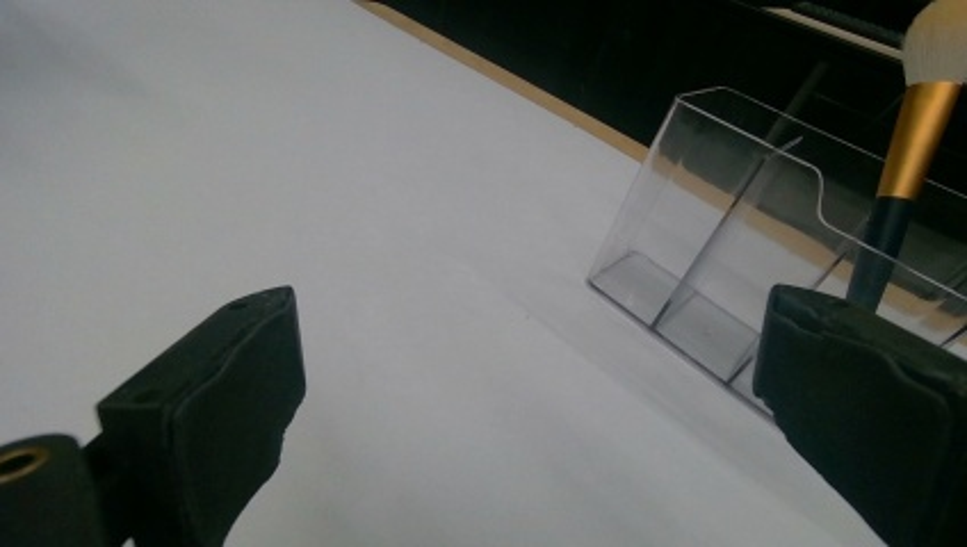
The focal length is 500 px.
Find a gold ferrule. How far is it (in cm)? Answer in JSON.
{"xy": [929, 96], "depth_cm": 19.1}
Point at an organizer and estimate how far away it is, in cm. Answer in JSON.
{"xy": [744, 213], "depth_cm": 19.4}
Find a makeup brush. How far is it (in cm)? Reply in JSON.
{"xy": [936, 42], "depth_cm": 18.8}
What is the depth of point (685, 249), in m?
0.217
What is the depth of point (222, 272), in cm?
20.2
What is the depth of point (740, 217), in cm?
19.5
